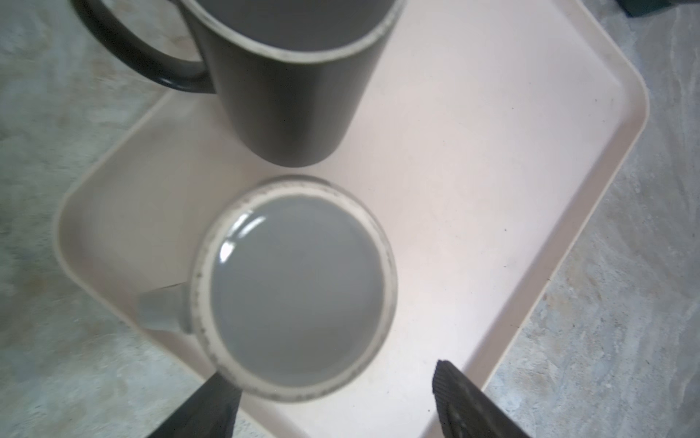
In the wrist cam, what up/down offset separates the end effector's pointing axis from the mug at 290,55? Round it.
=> up 10 cm
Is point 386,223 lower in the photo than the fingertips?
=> no
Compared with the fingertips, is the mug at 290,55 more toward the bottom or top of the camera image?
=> top
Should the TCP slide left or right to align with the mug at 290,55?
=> left
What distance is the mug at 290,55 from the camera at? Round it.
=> 7 cm
